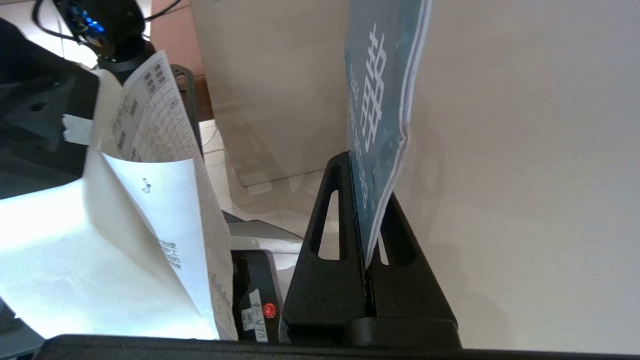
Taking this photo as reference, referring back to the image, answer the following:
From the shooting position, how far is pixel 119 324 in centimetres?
25.8

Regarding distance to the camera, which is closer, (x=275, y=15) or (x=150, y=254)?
(x=150, y=254)

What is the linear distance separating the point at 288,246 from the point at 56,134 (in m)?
0.60

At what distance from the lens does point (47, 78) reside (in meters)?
0.18

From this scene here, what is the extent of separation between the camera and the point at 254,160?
3.375 feet

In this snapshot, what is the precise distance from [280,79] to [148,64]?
61.2 cm

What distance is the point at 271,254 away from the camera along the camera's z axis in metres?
0.72

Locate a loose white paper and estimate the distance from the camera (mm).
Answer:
[150, 210], 194 mm

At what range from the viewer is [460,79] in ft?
1.32

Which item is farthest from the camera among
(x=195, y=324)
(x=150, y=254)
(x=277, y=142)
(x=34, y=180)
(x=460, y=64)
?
(x=277, y=142)

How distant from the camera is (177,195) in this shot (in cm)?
18.9

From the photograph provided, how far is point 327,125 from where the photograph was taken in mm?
1014

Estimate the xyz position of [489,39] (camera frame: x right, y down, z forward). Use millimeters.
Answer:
(184, -150, 346)

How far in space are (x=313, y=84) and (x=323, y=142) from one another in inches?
9.11

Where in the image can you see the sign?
(382, 115)

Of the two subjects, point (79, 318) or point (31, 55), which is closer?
point (31, 55)

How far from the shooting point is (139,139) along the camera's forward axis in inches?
9.43

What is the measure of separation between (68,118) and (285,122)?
0.79m

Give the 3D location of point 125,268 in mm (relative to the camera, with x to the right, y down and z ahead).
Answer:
(-122, 56, 202)
